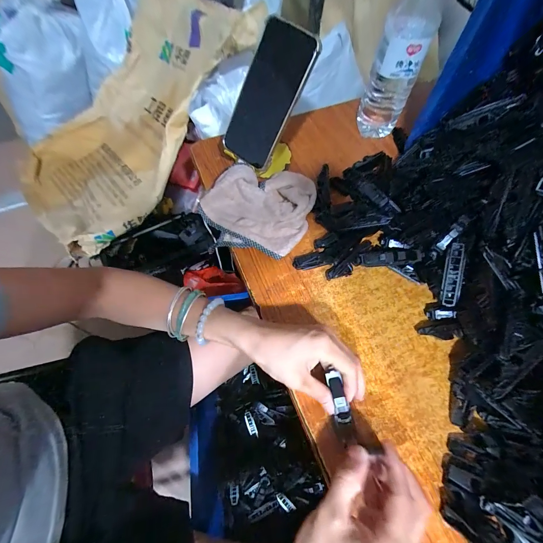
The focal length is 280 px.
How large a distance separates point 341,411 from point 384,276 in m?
0.184

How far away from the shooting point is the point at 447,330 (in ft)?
1.087

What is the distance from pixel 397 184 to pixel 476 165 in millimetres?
92

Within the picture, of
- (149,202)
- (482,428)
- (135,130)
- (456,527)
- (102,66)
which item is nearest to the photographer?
(456,527)

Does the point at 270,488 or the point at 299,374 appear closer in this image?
the point at 299,374

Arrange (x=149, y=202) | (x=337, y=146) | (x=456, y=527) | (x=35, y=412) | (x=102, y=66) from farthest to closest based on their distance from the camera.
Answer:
(x=102, y=66), (x=149, y=202), (x=337, y=146), (x=35, y=412), (x=456, y=527)

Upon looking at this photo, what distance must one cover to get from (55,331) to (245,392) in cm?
65.9

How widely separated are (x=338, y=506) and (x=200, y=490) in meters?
0.611

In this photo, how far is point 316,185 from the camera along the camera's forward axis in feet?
1.459

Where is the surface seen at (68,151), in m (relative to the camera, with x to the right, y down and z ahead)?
(-0.616, -0.364, 0.854)

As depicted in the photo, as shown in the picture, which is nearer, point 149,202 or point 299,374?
point 299,374

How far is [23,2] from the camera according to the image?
852 millimetres

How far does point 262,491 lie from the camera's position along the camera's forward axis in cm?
67.7

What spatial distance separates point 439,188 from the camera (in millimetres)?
371

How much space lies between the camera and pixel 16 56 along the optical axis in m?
0.865

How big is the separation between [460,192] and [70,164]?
38.53 inches

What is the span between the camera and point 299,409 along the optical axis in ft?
0.989

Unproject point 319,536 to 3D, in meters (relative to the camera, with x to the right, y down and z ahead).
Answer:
(0.035, 0.190, 0.201)

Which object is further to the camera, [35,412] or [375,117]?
[375,117]

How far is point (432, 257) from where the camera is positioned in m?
0.350

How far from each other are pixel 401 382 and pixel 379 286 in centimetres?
11.8

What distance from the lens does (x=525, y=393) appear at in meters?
0.274

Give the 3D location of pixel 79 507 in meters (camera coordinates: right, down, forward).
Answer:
(-0.239, 0.295, 0.350)
